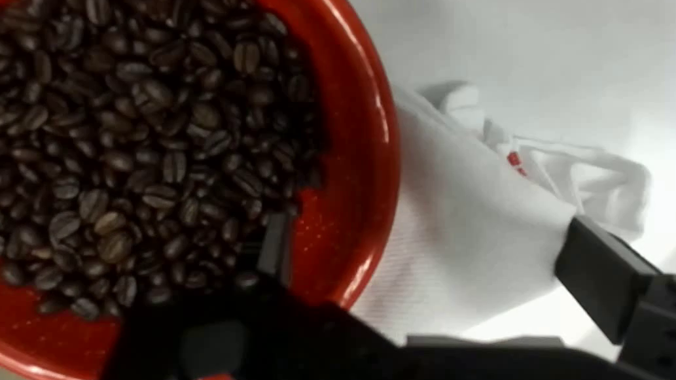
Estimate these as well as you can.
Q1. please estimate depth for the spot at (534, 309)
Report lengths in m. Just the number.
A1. 0.21

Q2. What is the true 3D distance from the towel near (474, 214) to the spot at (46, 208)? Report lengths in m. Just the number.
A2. 0.15

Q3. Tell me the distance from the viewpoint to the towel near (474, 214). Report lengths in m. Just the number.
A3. 0.15

